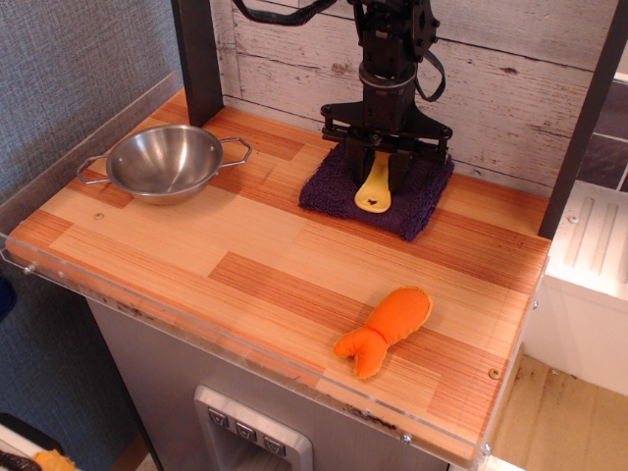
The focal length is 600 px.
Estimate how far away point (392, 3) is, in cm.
34.0
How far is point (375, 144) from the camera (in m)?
0.47
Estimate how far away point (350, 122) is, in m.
0.46
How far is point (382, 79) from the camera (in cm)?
41.1
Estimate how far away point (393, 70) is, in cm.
40.2
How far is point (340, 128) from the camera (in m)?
0.48
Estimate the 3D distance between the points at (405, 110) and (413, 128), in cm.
1.4
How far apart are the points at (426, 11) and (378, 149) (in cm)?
12.1
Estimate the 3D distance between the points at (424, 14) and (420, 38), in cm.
1.6
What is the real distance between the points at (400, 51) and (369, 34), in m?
0.02
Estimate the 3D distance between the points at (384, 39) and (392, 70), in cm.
2.2
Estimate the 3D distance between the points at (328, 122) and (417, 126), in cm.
7.1
